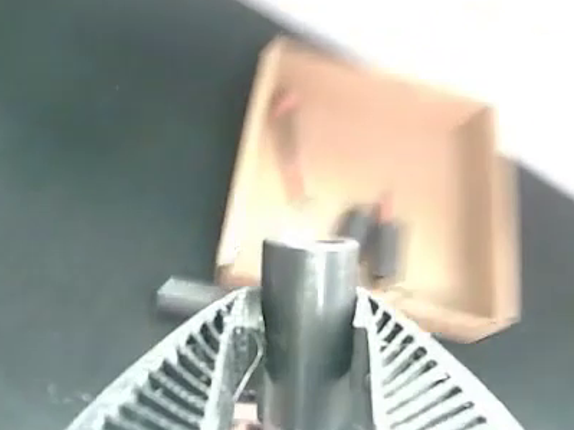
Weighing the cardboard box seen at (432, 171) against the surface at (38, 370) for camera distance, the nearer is the surface at (38, 370).
